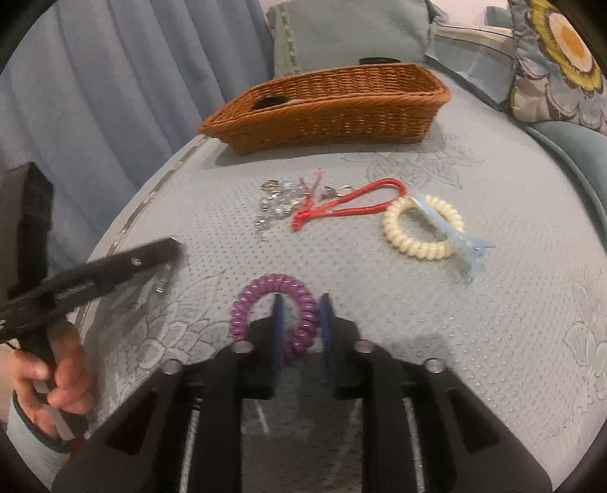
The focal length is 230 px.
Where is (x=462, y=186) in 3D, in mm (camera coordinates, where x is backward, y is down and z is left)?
(-158, -51, -133)

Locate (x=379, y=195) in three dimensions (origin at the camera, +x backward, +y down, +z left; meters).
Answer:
(-0.171, -0.039, -0.059)

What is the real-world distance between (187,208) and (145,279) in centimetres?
9.6

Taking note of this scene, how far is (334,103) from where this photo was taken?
0.577 ft

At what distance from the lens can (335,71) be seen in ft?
0.948

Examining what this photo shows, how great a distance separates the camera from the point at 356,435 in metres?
0.080

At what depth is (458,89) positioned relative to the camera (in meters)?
0.379

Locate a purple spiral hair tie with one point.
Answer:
[275,309]

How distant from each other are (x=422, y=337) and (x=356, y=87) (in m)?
0.349

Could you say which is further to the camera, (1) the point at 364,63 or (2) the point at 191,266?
(1) the point at 364,63

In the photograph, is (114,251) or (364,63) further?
(364,63)

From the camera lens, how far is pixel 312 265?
147 mm

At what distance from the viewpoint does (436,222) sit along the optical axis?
0.428 ft

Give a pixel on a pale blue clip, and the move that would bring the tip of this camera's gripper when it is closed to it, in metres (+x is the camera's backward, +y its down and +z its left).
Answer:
(461, 243), offset (0.011, -0.038, -0.095)

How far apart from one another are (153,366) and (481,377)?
204mm

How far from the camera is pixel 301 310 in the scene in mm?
125

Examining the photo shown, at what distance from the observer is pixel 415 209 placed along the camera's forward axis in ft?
0.501

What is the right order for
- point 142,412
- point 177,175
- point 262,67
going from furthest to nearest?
point 262,67
point 177,175
point 142,412

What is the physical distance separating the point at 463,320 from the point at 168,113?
79.8 centimetres

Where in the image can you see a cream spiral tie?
[421, 228]
